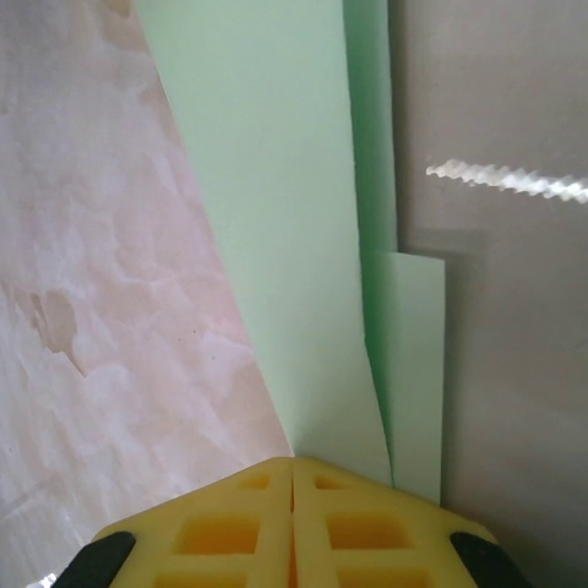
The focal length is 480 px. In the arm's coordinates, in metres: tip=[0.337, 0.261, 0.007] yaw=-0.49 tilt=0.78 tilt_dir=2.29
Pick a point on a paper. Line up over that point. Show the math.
Paper: at (282, 221)
Where the gripper would land: (302, 478)
Offset right in the picture ≈ -0.002 m
Offset up in the picture ≈ 0.050 m
Picture right, in the arm's axes = (cos(yaw), sin(yaw)) = (cos(-0.49), sin(-0.49)) = (0.882, -0.471)
Picture up, in the arm's axes = (-sin(yaw), cos(yaw)) = (0.471, 0.882)
Move = offset right × picture right + offset up × picture up = -0.002 × (0.882, -0.471) + 0.050 × (0.471, 0.882) = (0.022, 0.045) m
Target = tip + move = (0.337, 0.261) + (0.022, 0.045) = (0.359, 0.306) m
Length of the move = √(0.022² + 0.045²) = 0.050 m
Lined up before moving (within 0.02 m)? 0.050 ≥ 0.02, so no
